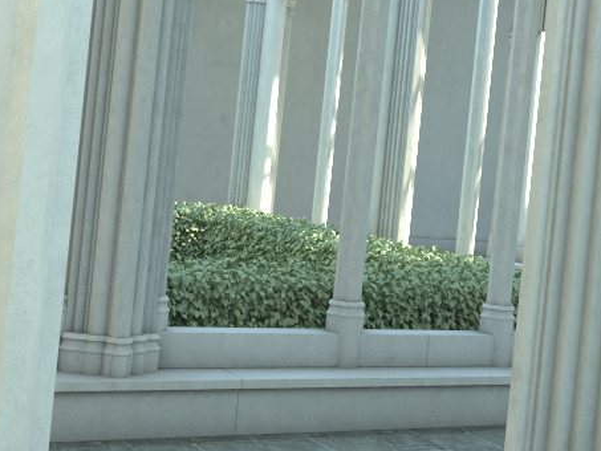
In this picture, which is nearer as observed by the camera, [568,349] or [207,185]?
[568,349]

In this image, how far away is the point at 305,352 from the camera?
26.0ft

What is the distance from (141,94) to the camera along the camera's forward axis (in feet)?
23.0

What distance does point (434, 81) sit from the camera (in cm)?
2297

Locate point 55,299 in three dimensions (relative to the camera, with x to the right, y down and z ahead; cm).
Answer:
(-51, 15, 251)

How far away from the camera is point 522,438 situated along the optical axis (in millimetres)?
3079

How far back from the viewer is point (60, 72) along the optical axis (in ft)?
7.87

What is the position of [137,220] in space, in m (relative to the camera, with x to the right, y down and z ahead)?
(-0.96, -0.03, 7.10)

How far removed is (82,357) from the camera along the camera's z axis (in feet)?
23.4

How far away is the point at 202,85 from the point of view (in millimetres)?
20892

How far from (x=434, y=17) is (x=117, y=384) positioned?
17.0 metres

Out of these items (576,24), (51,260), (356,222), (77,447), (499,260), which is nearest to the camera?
(51,260)

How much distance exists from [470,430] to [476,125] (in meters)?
4.58

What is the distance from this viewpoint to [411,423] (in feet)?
26.2

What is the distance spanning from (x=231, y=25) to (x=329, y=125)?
22.1 feet

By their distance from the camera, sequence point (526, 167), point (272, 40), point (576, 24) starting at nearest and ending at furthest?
point (576, 24) → point (272, 40) → point (526, 167)

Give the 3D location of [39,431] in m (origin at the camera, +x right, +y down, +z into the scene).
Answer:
(-0.54, 0.42, 2.52)

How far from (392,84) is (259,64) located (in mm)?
3847

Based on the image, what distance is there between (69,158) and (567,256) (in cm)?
132

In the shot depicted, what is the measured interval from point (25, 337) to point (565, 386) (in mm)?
1393

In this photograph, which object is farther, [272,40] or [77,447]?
[272,40]

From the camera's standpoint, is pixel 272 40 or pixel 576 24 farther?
pixel 272 40

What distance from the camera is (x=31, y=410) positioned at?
248cm
